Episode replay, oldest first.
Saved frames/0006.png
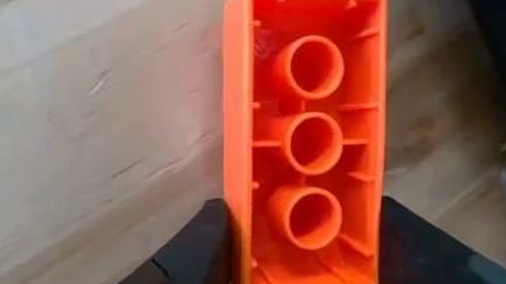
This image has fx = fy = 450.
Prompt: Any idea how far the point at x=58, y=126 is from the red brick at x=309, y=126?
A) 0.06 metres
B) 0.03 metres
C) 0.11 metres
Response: A

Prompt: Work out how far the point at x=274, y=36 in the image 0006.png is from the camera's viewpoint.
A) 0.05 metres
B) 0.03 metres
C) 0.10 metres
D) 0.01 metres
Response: C

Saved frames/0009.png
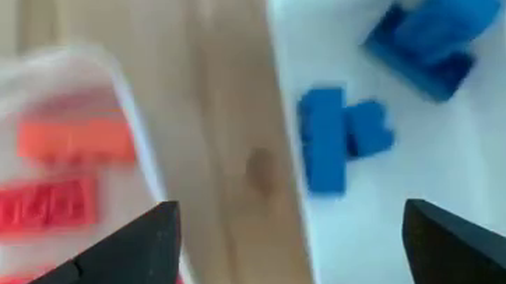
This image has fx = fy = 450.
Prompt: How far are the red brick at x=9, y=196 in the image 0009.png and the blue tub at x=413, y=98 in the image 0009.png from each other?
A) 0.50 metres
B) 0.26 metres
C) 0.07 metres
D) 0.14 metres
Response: B

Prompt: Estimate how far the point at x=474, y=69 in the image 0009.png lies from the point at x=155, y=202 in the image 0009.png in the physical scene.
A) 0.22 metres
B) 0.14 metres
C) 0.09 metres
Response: A

